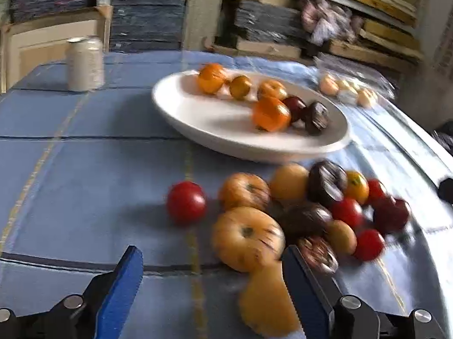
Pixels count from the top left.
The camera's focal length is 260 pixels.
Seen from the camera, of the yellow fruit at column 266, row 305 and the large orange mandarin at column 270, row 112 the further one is the large orange mandarin.
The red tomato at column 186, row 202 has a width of 30 millimeters.
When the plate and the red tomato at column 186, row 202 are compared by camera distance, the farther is the plate.
